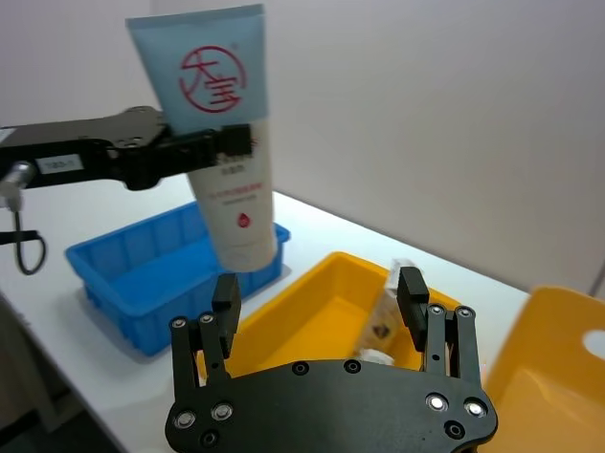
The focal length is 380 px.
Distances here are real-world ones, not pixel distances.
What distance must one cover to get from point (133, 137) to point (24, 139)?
0.193ft

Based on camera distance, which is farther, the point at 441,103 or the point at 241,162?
the point at 441,103

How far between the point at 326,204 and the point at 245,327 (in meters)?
0.411

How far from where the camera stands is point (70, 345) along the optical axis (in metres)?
0.430

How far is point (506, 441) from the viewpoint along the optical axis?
1.172 feet

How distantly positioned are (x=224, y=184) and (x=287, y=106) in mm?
492

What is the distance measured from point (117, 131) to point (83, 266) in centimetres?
28.9

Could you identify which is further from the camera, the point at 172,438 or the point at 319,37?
the point at 319,37

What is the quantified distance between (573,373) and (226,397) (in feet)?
1.430

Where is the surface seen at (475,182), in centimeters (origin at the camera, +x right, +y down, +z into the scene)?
(25.2, -6.5, 54.6)

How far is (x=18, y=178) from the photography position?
0.195 metres

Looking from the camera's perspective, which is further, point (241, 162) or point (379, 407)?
point (241, 162)

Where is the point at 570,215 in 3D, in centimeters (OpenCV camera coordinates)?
(34.9, -1.4, 48.5)

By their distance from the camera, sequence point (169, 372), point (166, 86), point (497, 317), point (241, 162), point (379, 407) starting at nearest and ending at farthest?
point (379, 407) → point (166, 86) → point (241, 162) → point (169, 372) → point (497, 317)

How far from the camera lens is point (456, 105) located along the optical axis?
519mm

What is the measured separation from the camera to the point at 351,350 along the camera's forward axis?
438mm

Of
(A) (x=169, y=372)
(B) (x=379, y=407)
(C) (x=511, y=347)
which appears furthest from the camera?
(A) (x=169, y=372)

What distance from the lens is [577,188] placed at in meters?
0.467

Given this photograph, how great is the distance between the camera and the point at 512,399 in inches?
15.57

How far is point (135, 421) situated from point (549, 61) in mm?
595

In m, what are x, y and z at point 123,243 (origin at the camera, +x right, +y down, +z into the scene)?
(-0.249, 0.023, 0.523)

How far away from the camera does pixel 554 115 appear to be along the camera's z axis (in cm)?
45.1

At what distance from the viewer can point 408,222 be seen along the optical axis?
0.646 meters
